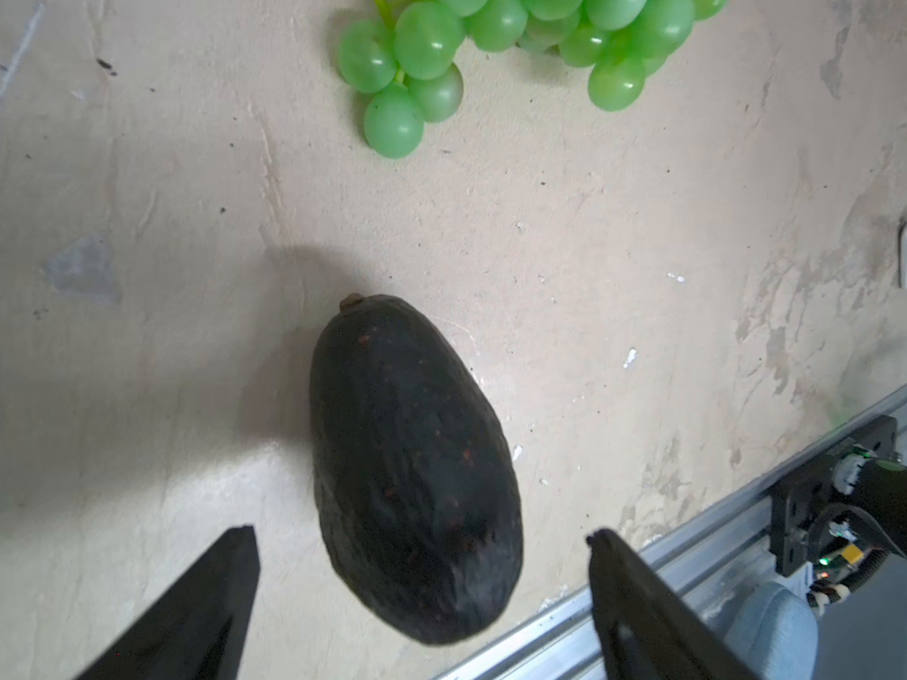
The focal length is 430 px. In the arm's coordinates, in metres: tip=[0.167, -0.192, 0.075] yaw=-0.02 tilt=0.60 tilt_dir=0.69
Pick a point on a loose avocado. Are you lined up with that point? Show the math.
Loose avocado: at (406, 470)
Spot straight below the gripper: (404, 541)
Error right in the picture: about 0.004 m
Error up in the picture: about 0.013 m
Picture right, in the arm's axes = (cos(yaw), sin(yaw)) = (cos(-0.02), sin(-0.02)) = (1.000, -0.020)
Picture up, in the arm's axes = (-sin(yaw), cos(yaw)) = (0.020, 1.000)
Move = error right * picture right + error up * picture up = 0.004 * (1.000, -0.020) + 0.013 * (0.020, 1.000) = (0.004, 0.013) m
Goal = tip + move = (0.167, -0.192) + (0.004, 0.013) = (0.171, -0.179) m
Length of the move = sqrt(0.004^2 + 0.013^2) = 0.014 m
Lined up (within 0.02 m)? 0.014 < 0.02, so yes
